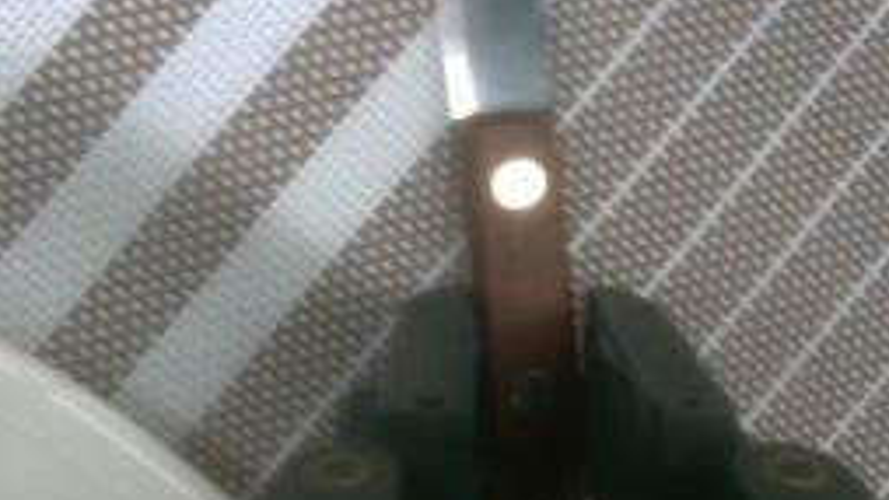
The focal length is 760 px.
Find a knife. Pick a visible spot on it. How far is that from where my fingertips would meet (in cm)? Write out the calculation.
Where the fingertips would meet: at (517, 341), depth ≈ 11.2 cm
Knife: at (491, 19), depth ≈ 9.8 cm
Forward = object depth − fingertip depth = 9.8 − 11.2 = -1.4 cm
Right of the fingertips ≈ -0.4 cm
Down from the fingertips ≈ -4.2 cm
Total distance = √(forward² + right² + down²) = √((-1.4)² + (-0.4)² + (-4.2)²) = 4.4 cm
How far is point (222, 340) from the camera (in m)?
0.110
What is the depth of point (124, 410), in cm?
10.9
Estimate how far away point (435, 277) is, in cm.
11.4
